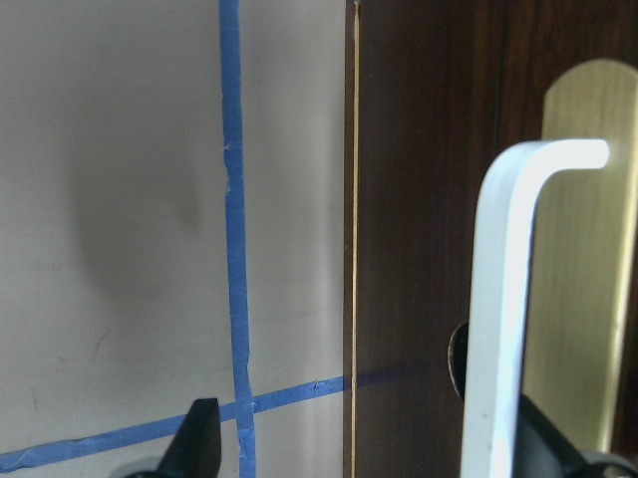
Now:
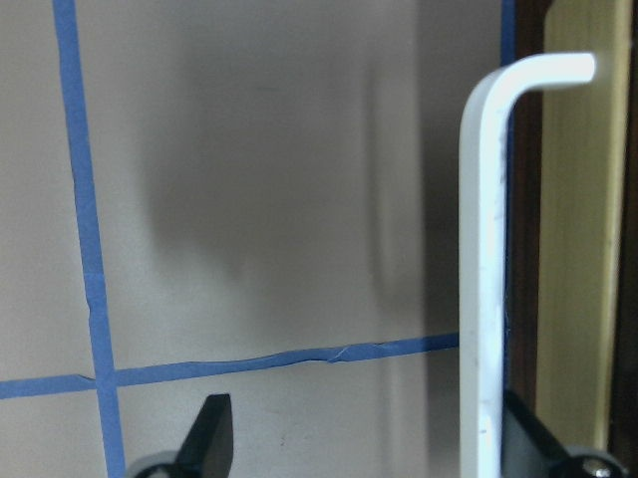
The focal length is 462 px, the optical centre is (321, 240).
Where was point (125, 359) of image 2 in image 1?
out of view
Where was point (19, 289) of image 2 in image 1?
out of view
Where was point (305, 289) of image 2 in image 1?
out of view
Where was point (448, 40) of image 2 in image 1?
[150, 69]
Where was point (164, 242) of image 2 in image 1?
out of view
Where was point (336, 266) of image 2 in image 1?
[7, 350]
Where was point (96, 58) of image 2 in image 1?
out of view
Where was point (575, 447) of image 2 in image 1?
on the gripper
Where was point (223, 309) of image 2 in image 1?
out of view
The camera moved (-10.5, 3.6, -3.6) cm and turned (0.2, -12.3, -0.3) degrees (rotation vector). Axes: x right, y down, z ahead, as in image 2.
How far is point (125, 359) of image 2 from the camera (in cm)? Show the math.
Match in image 1: out of view, so can't triangulate
Depth ≈ 25.7 cm
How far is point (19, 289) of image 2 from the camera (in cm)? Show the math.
Match in image 1: out of view, so can't triangulate
Depth ≈ 24.0 cm
